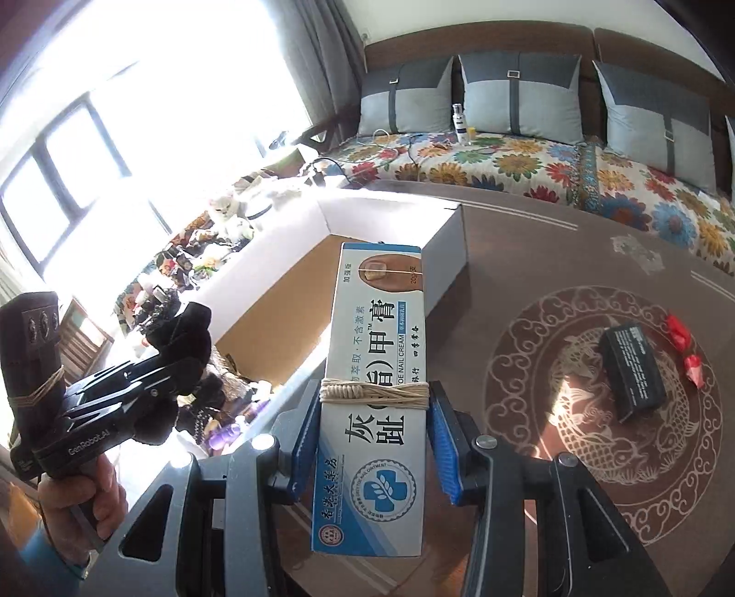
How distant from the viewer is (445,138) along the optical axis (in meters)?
1.015

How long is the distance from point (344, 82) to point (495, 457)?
1.899m

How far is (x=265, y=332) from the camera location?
1.425 feet

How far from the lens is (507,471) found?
2.42 inches

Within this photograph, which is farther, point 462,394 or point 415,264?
point 462,394

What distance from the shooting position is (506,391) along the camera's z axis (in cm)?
26.7

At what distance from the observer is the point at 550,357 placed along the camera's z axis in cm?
27.0

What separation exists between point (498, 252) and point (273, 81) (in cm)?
186.7

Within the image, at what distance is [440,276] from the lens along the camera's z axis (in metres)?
0.354

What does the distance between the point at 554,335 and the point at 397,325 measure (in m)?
0.264

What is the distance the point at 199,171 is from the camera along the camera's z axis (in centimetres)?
238.7

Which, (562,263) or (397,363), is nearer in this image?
(397,363)

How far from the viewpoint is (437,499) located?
0.720 ft

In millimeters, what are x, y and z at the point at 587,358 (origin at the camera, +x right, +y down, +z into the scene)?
(245, 50, 250)

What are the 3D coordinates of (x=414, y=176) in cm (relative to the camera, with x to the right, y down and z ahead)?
(14.7, -48.3, 89.5)

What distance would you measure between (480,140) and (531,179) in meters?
0.411

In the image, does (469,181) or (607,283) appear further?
(469,181)

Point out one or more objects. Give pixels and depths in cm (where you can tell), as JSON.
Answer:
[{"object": "brown table", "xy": [528, 257], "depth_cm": 37.3}, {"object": "blue-and-white nail cream box", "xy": [374, 452], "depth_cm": 9.6}, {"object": "black carton", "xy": [634, 372]}]
